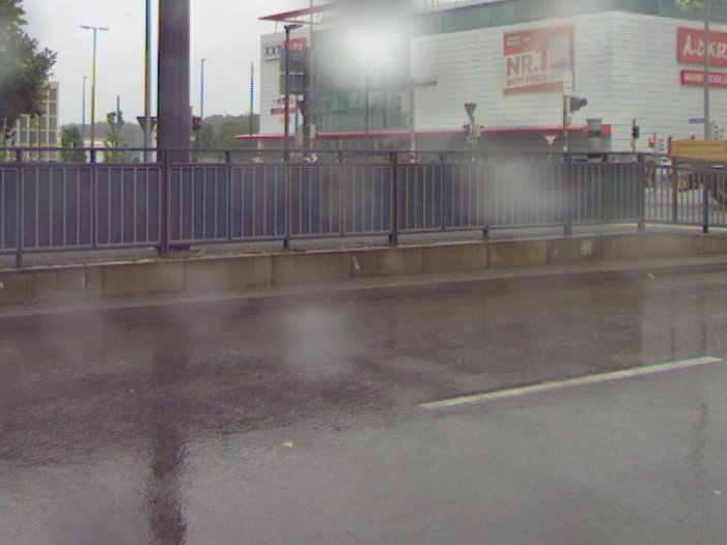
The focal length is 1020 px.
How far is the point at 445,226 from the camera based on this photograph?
40.1 feet

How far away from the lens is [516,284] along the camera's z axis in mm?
11043

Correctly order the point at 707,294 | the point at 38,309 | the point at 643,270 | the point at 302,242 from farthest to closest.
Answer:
the point at 707,294 > the point at 643,270 > the point at 302,242 > the point at 38,309

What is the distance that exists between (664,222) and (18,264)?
30.2ft

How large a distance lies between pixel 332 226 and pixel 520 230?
2765 mm

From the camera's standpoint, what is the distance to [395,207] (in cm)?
1112

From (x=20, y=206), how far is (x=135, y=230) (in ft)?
3.78

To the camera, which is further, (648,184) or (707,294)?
(707,294)

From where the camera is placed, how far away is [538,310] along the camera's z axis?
12521 millimetres

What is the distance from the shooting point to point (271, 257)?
9.82 metres

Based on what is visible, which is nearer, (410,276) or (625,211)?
(410,276)

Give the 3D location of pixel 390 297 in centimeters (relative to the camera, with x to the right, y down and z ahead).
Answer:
(23, 22, 1033)

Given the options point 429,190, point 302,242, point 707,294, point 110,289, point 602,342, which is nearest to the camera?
point 110,289

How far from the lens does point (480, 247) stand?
11.9 meters

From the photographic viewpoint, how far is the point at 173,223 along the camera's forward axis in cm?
922

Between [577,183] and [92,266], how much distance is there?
6.77 meters

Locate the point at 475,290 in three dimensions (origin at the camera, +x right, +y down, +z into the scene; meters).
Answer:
(1.05, 0.15, 10.59)

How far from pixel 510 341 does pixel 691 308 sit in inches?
146

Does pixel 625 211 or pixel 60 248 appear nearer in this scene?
pixel 60 248

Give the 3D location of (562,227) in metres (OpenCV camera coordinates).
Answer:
(2.30, -0.55, 12.92)

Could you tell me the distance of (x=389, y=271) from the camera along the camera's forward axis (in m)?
10.5

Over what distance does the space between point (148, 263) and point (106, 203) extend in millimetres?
639

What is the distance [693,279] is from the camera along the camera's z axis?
14.7 m
